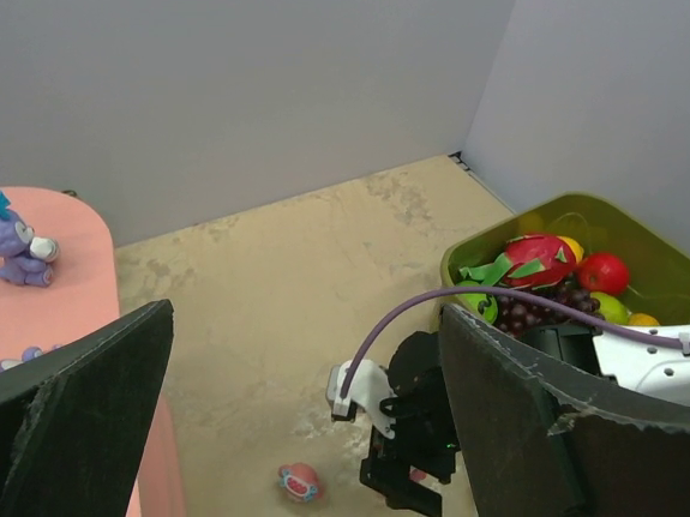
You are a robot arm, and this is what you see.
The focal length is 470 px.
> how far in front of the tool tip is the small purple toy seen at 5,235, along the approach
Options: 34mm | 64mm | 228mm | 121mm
121mm
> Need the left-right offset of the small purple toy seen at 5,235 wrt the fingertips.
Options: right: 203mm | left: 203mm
left: 203mm
